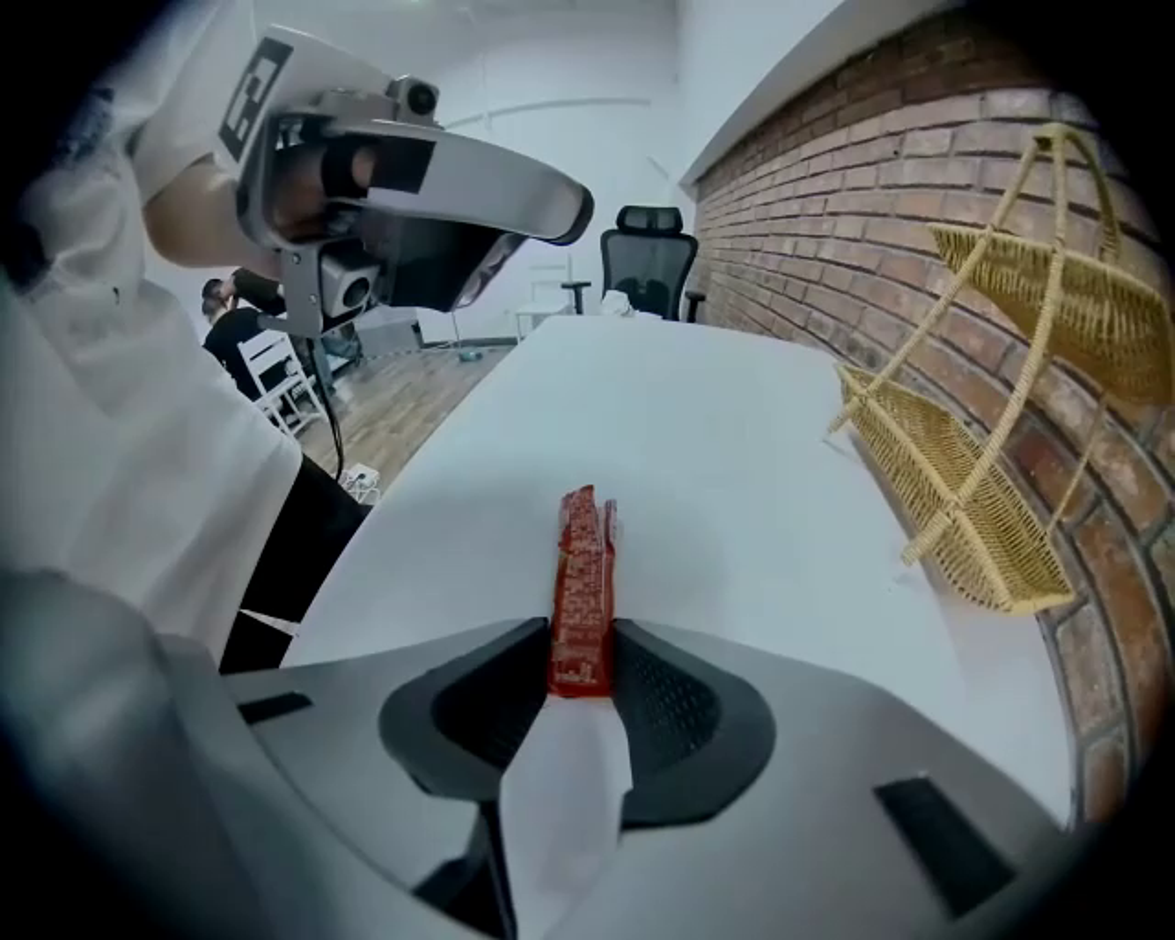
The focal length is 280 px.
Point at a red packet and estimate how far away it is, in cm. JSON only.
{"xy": [582, 590], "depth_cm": 11.0}
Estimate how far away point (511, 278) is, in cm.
204.2
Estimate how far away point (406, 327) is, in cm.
232.3
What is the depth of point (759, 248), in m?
0.700
